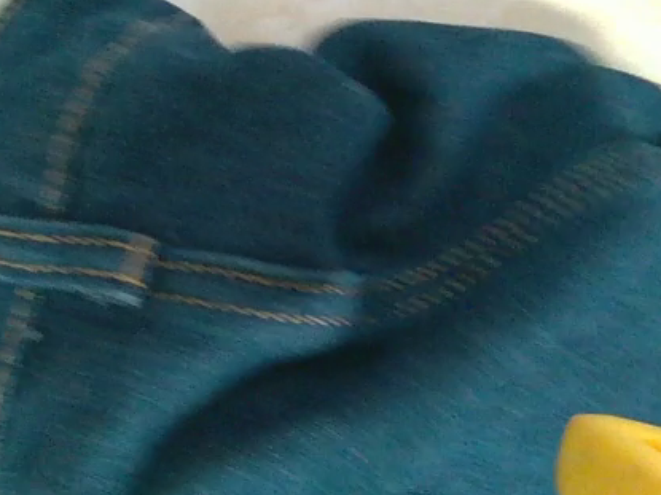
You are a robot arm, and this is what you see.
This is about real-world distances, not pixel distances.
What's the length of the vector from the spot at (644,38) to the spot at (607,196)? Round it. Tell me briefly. About 7 inches apart.
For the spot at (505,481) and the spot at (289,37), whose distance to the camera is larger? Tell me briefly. the spot at (289,37)
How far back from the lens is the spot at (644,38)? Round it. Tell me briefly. Roughly 11 inches from the viewpoint.
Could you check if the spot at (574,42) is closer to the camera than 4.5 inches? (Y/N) N
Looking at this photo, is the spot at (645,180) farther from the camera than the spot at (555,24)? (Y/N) N
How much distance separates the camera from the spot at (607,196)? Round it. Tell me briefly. The camera is 6 inches from the spot at (607,196).
